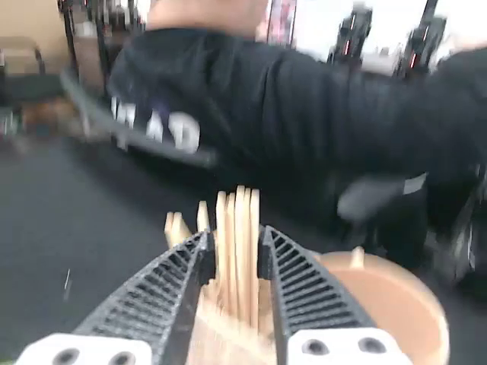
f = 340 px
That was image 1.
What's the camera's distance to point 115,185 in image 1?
It's roughly 53.0 cm from the lens.
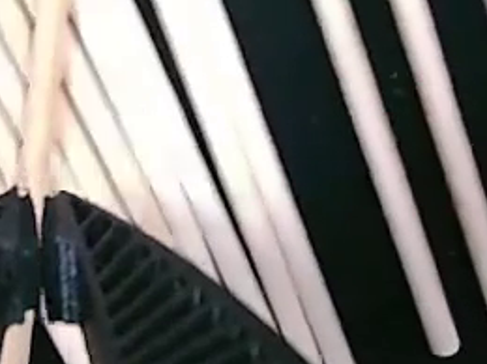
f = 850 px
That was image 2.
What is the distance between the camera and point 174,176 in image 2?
About 16.3 cm from the camera.
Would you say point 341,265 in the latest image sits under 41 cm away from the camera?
yes
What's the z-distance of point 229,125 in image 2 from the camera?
Roughly 16.3 cm.
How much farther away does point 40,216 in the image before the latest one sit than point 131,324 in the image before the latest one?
Around 38.6 cm, I think.
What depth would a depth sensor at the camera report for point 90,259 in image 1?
About 41.1 cm.
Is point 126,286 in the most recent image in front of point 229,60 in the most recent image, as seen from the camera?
yes
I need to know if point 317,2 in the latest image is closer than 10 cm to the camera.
no
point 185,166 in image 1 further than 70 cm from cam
no
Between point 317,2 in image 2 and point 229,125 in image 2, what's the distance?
roughly 2.8 cm
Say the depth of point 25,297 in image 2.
I'd say 12.2 cm.
